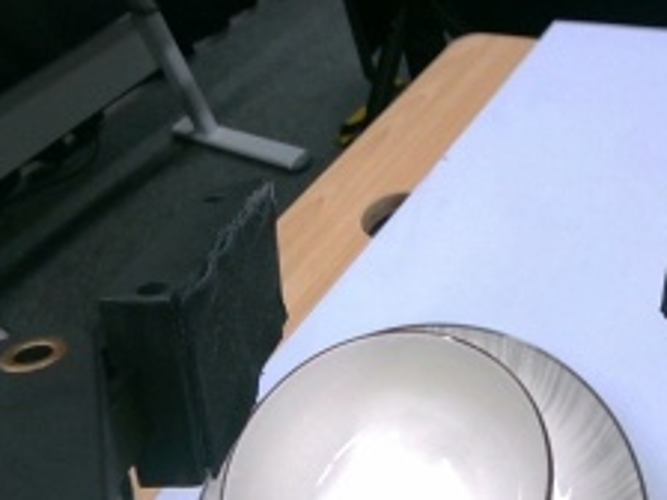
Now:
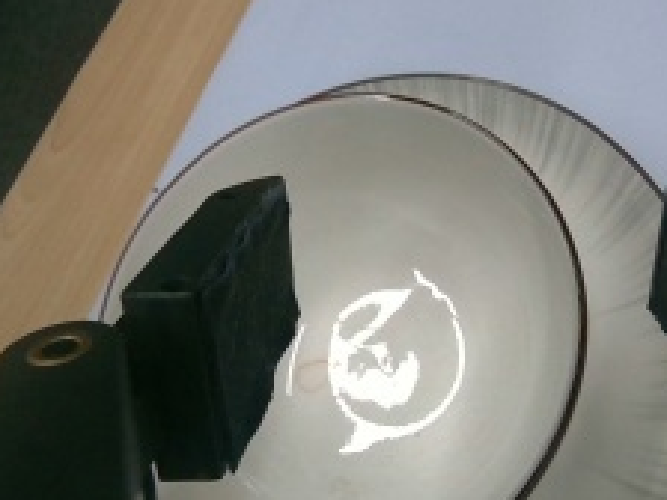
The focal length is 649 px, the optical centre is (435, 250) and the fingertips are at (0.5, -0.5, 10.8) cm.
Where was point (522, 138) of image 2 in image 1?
[535, 383]
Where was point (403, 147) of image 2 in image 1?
[451, 372]
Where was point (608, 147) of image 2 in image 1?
[593, 398]
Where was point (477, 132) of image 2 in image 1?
[500, 368]
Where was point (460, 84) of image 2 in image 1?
[497, 338]
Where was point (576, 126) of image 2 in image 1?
[573, 380]
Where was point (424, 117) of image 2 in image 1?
[465, 352]
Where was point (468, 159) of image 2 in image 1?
[492, 387]
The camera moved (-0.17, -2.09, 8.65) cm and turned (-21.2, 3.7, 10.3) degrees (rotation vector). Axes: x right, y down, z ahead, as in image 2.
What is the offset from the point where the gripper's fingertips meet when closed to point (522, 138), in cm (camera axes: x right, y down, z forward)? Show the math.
Same point in image 1: (535, 383)
Lens distortion: small
With the camera's turn undone = (535, 383) rotated by (21.2, -3.7, -10.3) degrees = (492, 125)
Parallax in x = 492 - 522 = -30 px
Pixels from centre = 492 - 435 = 57 px
Depth = (focal length × move right - pixels from centre × move ahead) / parallax = (649 × (-0.17) - 57 × 8.65) / (-30) = (-110.33 - 493.05) / (-30) = -603.38 / (-30) = 20.1 cm
Right of the camera = (x - centre x) × depth / focal length = (522 - 435) × 20.1 / 649 = 2.7 cm
Down from the camera = (y - centre y) × depth / focal length = (138 - 250) × 20.1 / 649 = -3.5 cm
From the fingertips = (right, down, depth) - fingertips = (2.7, -3.5, 20.1) - (0.5, -0.5, 10.8) = (2.2, -3.0, 9.3) cm
Would closing now pinch that exact spot? no
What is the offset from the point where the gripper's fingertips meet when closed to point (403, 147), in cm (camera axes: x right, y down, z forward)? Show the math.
Same point in image 1: (451, 372)
Lens distortion: small
With the camera's turn undone = (451, 372) rotated by (21.2, -3.7, -10.3) degrees = (409, 129)
Parallax in y = 129 - 147 = -18 px
Pixels from centre = 129 - 250 = -121 px
Depth = (focal length × move down - pixels from centre × move ahead) / parallax = (649 × (-2.09) - (-121) × 8.65) / (-18) = (-1356.41 - (-1046.65)) / (-18) = -309.76 / (-18) = 17.2 cm
Right of the camera = (x - centre x) × depth / focal length = (403 - 435) × 17.2 / 649 = -0.8 cm
Down from the camera = (y - centre y) × depth / focal length = (147 - 250) × 17.2 / 649 = -2.7 cm
From the fingertips = (right, down, depth) - fingertips = (-0.8, -2.7, 17.2) - (0.5, -0.5, 10.8) = (-1.3, -2.2, 6.4) cm
Would closing now pinch that exact spot? no
